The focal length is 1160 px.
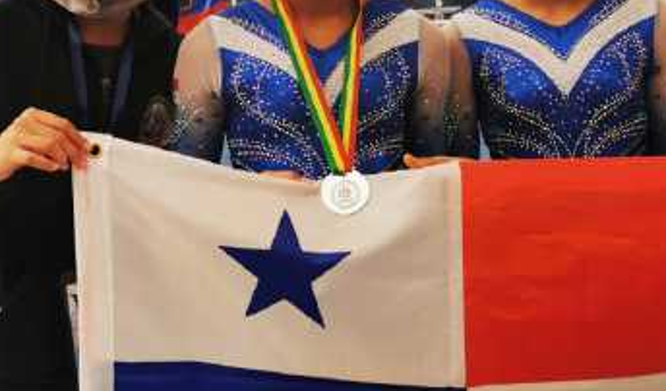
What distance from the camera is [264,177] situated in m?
1.93

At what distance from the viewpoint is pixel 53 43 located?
202 centimetres

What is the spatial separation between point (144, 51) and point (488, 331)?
2.62ft

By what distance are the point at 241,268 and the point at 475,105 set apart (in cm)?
58

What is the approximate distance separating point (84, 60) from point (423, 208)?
2.15ft

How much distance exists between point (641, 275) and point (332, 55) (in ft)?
2.20

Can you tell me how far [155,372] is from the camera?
1.95 metres

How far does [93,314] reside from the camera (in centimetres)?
192

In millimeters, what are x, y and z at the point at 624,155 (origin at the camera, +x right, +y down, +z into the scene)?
(547, -74, 2151)

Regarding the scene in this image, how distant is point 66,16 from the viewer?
2057 mm

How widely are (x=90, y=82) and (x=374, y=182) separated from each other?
54cm

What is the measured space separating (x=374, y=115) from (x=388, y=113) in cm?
3

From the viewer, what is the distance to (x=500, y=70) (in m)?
2.15

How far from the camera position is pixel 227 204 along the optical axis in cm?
193

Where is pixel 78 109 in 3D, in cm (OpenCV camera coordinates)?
(-44, -15, 202)

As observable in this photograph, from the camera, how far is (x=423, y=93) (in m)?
2.11

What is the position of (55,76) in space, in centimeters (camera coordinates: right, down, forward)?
(-48, -21, 201)

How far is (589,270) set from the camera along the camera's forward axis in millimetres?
1963
